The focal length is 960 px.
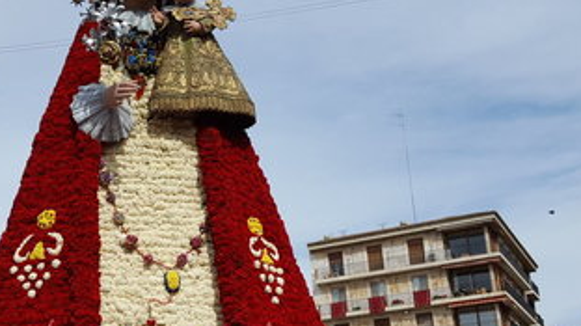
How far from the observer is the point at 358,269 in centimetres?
5481

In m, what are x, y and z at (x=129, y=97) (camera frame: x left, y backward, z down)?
(2.94, -17.49, -1.20)

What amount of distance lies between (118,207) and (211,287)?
223 cm

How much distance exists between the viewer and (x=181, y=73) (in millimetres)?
18213

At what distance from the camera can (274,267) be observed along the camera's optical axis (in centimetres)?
1800

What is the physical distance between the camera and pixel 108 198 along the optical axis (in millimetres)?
17252

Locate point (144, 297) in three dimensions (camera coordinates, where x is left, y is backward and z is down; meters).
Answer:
(2.57, -16.77, 2.36)

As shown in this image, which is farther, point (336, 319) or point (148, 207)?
point (336, 319)

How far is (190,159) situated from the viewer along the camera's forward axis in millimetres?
18289

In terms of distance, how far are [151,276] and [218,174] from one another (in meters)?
2.34

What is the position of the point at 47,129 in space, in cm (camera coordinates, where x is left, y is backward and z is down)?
(456, -1781, -64)

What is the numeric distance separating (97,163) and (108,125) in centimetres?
74

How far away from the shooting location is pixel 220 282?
17129 millimetres

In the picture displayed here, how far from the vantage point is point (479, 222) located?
53437mm

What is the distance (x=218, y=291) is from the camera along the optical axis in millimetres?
17288

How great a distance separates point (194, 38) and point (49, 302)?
600 cm

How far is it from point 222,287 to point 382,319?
122 feet

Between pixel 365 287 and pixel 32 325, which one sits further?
pixel 365 287

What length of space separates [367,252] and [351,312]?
3.57 meters

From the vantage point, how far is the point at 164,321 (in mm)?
16724

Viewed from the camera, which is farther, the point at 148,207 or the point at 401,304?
the point at 401,304
